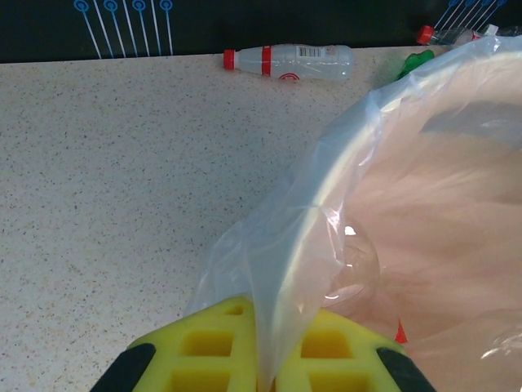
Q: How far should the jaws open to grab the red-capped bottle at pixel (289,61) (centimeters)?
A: ~5.1 centimeters
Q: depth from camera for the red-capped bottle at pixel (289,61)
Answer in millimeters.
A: ~493 millimeters
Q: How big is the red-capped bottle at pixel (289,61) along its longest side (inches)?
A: ~7.9 inches
